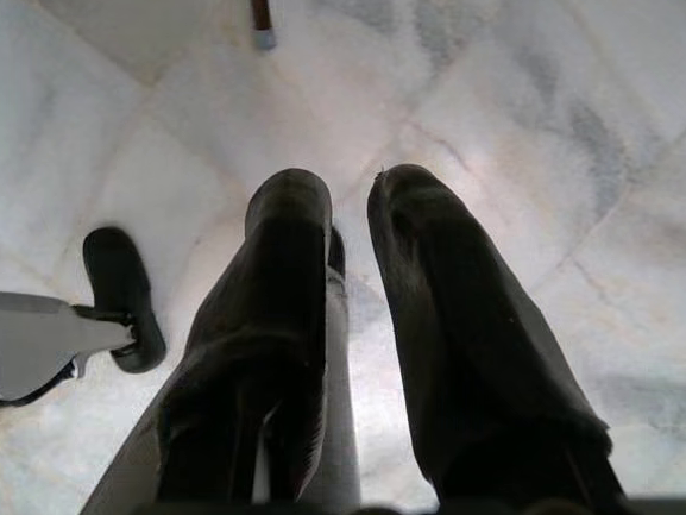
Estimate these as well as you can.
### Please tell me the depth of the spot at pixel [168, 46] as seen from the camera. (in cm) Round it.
58 centimetres or so.

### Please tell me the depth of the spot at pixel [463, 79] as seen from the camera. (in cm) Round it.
60 centimetres or so.

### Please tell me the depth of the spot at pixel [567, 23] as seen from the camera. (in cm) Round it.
59 centimetres or so.

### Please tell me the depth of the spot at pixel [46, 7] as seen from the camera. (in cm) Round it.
57 centimetres or so.

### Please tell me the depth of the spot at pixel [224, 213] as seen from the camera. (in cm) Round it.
61 centimetres or so.

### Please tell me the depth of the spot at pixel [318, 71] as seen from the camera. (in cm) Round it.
59 centimetres or so.

